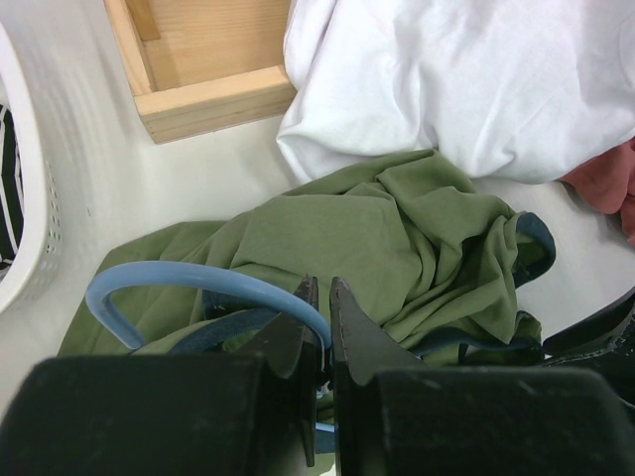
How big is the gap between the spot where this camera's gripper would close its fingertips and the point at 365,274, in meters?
0.103

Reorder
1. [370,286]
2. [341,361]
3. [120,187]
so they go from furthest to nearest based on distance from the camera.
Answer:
[120,187] → [370,286] → [341,361]

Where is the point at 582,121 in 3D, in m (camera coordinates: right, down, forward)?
(0.198, -0.089, 0.292)

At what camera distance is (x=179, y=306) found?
26.8cm

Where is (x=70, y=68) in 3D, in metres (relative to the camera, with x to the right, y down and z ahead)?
(-0.215, -0.145, 0.327)

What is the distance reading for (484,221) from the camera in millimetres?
281

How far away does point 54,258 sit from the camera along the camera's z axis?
0.274 meters

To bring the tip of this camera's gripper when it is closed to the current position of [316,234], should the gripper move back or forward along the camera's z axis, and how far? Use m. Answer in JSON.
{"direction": "forward", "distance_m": 0.096}

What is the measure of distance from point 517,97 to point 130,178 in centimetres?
31.2

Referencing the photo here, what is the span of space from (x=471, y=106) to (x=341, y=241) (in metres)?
0.145

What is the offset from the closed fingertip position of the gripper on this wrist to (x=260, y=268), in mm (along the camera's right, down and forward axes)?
(-39, -1, 91)

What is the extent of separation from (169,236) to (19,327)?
0.416 ft

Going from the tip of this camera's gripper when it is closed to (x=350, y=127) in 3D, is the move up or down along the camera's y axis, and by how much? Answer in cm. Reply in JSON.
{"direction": "up", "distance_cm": 10.1}

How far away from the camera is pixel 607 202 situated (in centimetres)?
35.9

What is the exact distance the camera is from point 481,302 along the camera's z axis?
26.5 centimetres

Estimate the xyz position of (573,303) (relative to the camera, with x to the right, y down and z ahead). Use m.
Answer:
(0.241, 0.063, 0.367)

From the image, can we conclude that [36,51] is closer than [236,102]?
No

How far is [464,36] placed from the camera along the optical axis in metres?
0.278

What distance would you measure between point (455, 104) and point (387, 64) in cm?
6.2

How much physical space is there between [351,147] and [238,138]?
10.9cm

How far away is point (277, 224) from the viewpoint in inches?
9.57

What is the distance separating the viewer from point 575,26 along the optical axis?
28.5cm

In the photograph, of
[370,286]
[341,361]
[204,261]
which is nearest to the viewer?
[341,361]

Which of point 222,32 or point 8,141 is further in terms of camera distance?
point 222,32

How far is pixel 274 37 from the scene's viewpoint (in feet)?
1.181

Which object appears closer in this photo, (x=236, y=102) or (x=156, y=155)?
(x=236, y=102)

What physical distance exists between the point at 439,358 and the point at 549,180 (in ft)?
0.540
